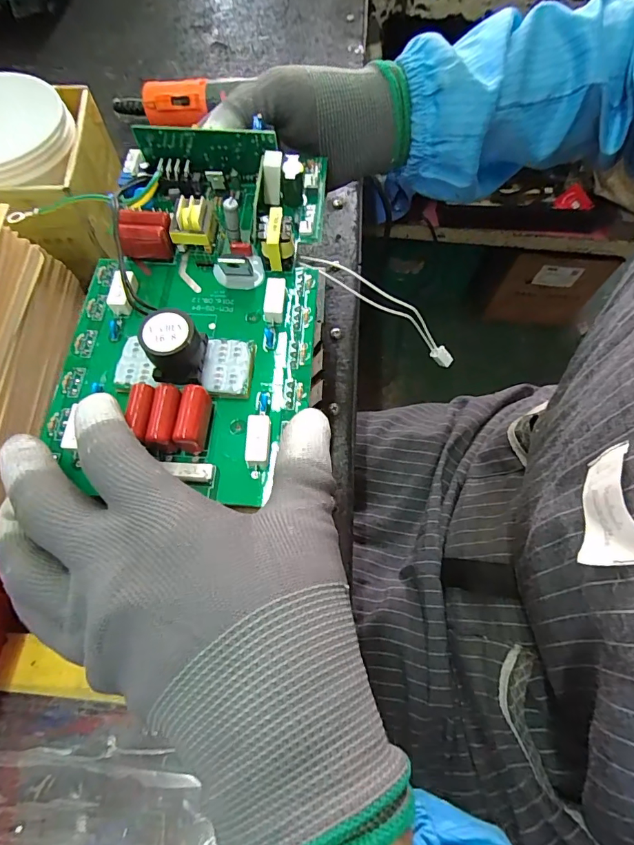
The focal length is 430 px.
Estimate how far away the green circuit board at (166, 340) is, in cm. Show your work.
Opposite edges: (219, 130), (221, 503)
Real size ≈ 19.1 cm
Apparent size = √((221 - 219)² + (503 - 130)²) = 373 px
Distance from the camera = focal length × real size / apparent size = 430 × 19.1 / 373 = 22.0 cm
